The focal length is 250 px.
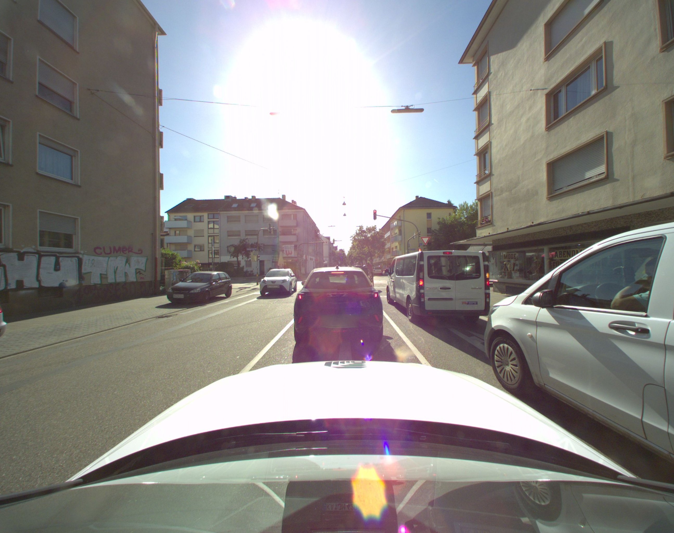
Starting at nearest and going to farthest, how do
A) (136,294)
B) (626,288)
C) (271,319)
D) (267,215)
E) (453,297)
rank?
1. (626,288)
2. (453,297)
3. (271,319)
4. (136,294)
5. (267,215)

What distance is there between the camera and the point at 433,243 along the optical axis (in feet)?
134

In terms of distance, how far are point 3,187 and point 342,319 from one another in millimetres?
11932

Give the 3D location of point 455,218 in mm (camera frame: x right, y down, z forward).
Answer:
(18035, -7266, 40044)

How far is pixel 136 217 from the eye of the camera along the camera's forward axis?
43.5 ft

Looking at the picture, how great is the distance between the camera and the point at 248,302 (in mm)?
11575

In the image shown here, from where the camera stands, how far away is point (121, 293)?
1238 cm

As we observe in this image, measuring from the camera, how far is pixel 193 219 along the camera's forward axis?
48056 mm

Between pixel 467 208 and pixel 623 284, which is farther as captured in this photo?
pixel 467 208

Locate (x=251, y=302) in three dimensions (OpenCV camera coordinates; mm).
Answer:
(-4073, 1674, 11364)

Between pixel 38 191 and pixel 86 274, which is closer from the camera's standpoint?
pixel 38 191

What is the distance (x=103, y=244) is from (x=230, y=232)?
1501 inches

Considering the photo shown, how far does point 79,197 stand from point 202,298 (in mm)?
6293

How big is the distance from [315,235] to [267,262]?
62.5 ft

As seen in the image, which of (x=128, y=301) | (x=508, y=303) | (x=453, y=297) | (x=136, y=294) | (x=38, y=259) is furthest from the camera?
(x=136, y=294)

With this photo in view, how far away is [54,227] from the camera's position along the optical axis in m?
9.62

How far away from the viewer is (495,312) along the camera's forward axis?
3.44 m

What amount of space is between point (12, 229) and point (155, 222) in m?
6.28

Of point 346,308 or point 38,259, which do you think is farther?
point 38,259

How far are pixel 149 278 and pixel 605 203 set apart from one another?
2022 cm

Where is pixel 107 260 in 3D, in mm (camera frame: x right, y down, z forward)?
(-10807, -185, 11606)

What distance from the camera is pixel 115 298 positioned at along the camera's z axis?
12011mm

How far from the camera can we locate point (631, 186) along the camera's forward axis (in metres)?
7.21
